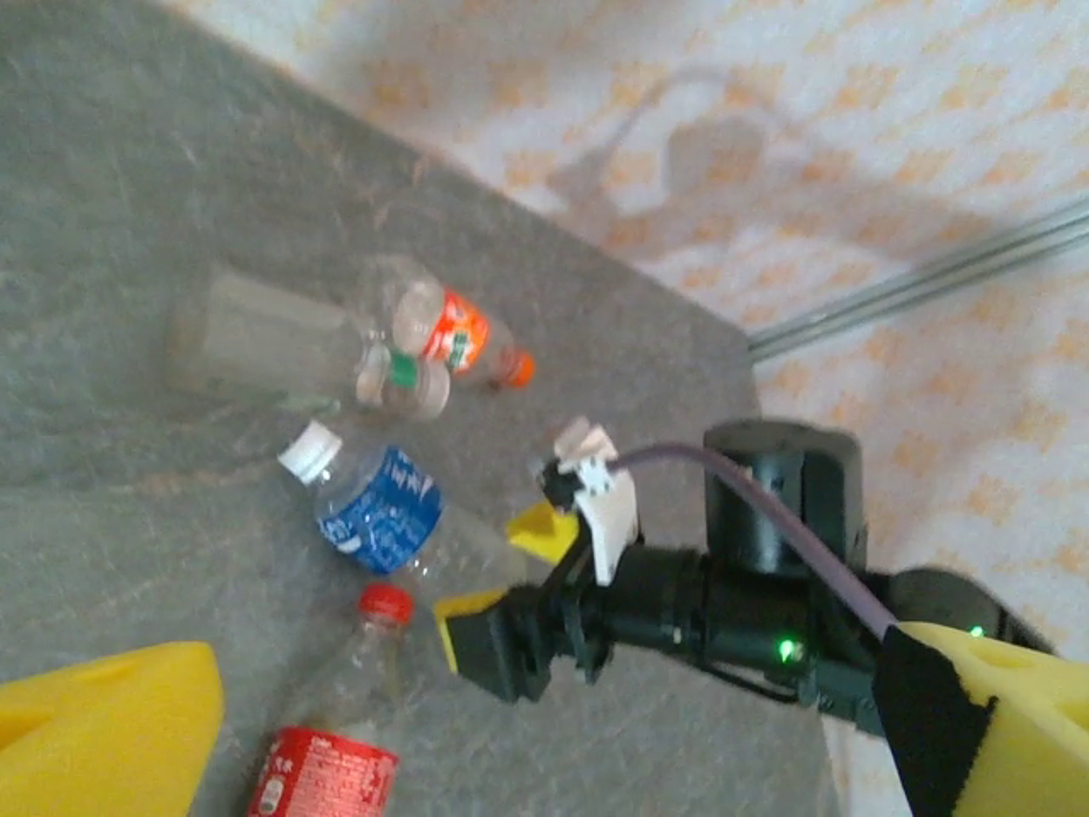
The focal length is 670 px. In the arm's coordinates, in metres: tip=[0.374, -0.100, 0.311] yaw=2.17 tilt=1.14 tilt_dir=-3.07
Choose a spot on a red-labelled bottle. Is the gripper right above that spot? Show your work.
Red-labelled bottle: at (332, 749)
Where the gripper would land: (30, 708)
Error right in the image ≈ 0.110 m
Error up in the image ≈ -0.017 m
Image right, in the arm's axes = (cos(yaw), sin(yaw)) = (cos(2.17), sin(2.17)) = (-0.564, 0.826)
Image up, in the arm's axes = (-sin(yaw), cos(yaw)) = (-0.826, -0.564)
Move = error right × image right + error up × image up = 0.110 × (-0.564, 0.826) + (-0.017) × (-0.826, -0.564) = (-0.048, 0.100) m
Goal = tip + move = (0.374, -0.100) + (-0.048, 0.100) = (0.326, 0.000) m
Distance to move = √((-0.048)² + 0.100²) = 0.111 m
Lined up (within 0.02 m)? 0.111 ≥ 0.02, so no
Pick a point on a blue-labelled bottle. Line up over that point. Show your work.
Blue-labelled bottle: at (383, 508)
Where the gripper would land: (30, 708)
Error right in the image ≈ 0.123 m
Error up in the image ≈ 0.102 m
Image right, in the arm's axes = (cos(yaw), sin(yaw)) = (cos(2.17), sin(2.17)) = (-0.564, 0.826)
Image up, in the arm's axes = (-sin(yaw), cos(yaw)) = (-0.826, -0.564)
Move = error right × image right + error up × image up = 0.123 × (-0.564, 0.826) + 0.102 × (-0.826, -0.564) = (-0.154, 0.044) m
Goal = tip + move = (0.374, -0.100) + (-0.154, 0.044) = (0.220, -0.056) m
Distance to move = √((-0.154)² + 0.044²) = 0.160 m
Lined up before the move (within 0.02 m)? 0.160 ≥ 0.02, so no
